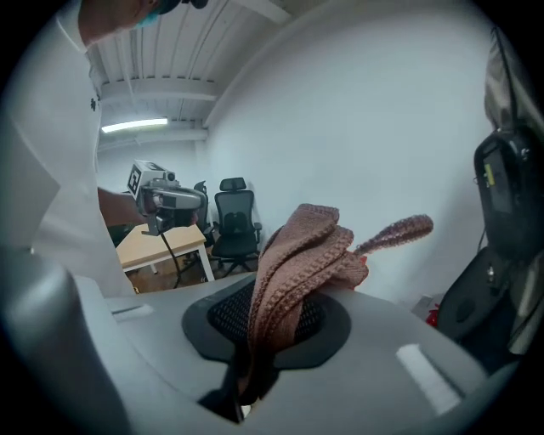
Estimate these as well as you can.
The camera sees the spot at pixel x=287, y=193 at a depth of 110.4 centimetres.
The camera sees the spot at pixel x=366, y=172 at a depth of 61.7 centimetres.
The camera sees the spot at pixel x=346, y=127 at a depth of 63.2 centimetres.
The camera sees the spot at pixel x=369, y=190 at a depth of 63.0 centimetres.
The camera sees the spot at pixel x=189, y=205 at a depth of 20.8 centimetres.
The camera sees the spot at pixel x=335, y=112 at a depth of 65.1 centimetres.
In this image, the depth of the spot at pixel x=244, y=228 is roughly 147.8 centimetres.
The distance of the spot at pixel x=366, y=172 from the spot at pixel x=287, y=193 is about 63.5 centimetres.
